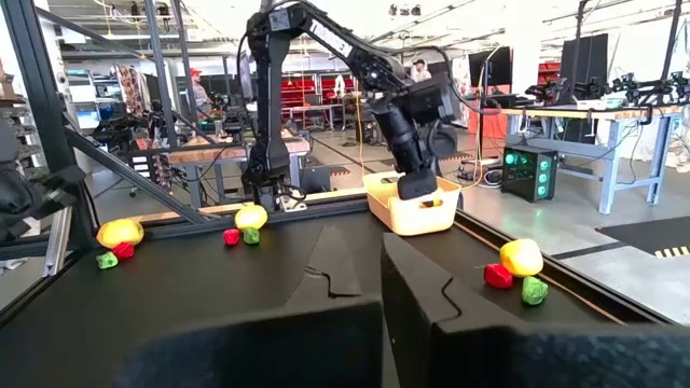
| distant one of the spot at pixel (604, 246), the spot at pixel (99, 88) | the spot at pixel (99, 88) |
| depth at the spot at pixel (183, 143) | 2.22 meters |
| the spot at pixel (568, 205) depth beyond the spot at pixel (491, 300) | 2.73 meters |
| depth at the spot at pixel (651, 49) | 3.41 meters |
| line length the spot at pixel (201, 157) to the spot at pixel (491, 300) | 1.78 meters |
| the spot at pixel (201, 157) depth from viewpoint | 1.89 meters |
| d(the spot at pixel (183, 143), the spot at pixel (651, 49)) | 4.36 meters |
